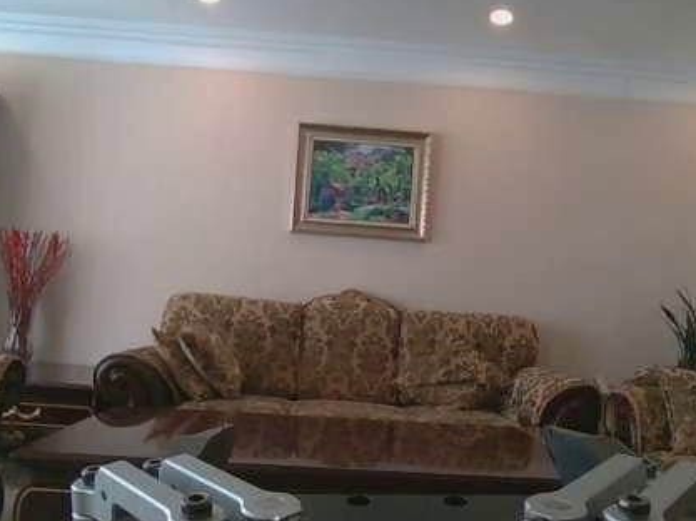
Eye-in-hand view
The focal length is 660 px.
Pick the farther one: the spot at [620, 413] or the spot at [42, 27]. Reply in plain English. Looking at the spot at [620, 413] and the spot at [42, 27], the one further back is the spot at [42, 27].
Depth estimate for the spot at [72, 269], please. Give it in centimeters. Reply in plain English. The range from the camera to the spot at [72, 269] is 381cm.
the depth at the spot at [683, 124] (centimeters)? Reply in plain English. The distance between the lens and the spot at [683, 124] is 398cm.
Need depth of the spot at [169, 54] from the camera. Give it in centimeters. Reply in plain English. The camera is separated from the spot at [169, 54] by 393cm.
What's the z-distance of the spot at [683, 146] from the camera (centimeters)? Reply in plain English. In camera coordinates, the spot at [683, 146] has a depth of 397cm.
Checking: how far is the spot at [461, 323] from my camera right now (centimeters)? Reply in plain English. The distance between the lens and the spot at [461, 323] is 355cm.
